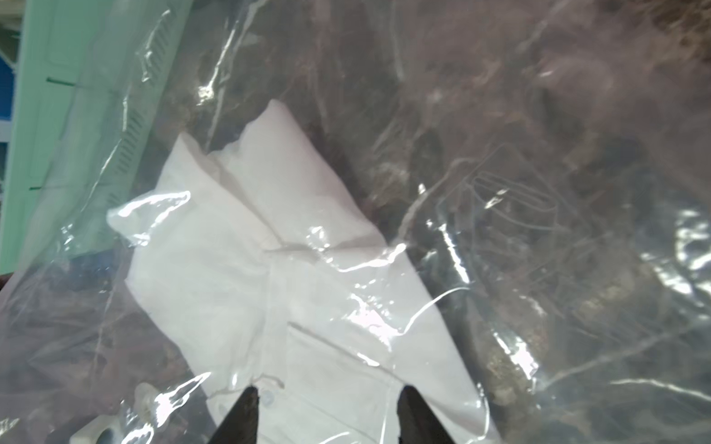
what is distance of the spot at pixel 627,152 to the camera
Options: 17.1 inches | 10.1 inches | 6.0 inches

6.0 inches

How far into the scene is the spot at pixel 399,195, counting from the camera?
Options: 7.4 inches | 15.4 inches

7.4 inches

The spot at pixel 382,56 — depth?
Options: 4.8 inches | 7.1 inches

7.1 inches

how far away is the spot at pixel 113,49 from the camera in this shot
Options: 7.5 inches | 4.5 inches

7.5 inches

